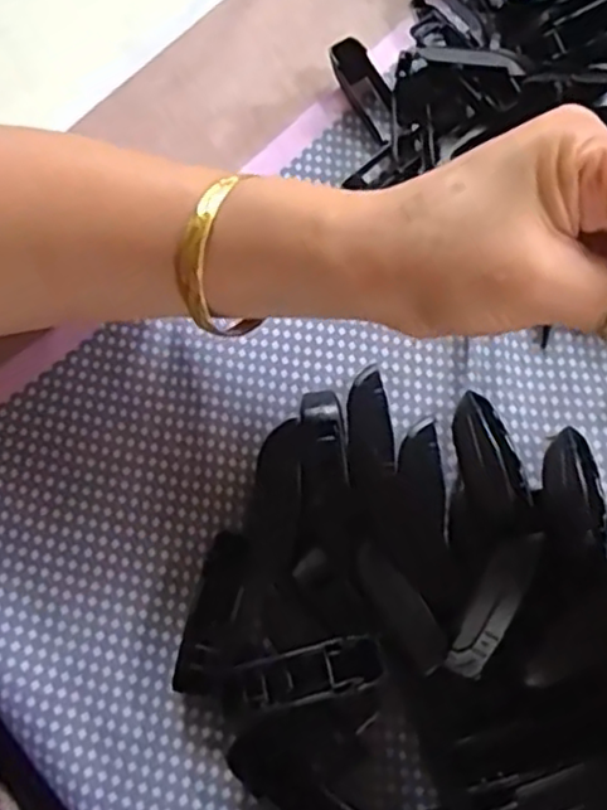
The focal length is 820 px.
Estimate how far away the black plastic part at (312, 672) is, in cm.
27.0
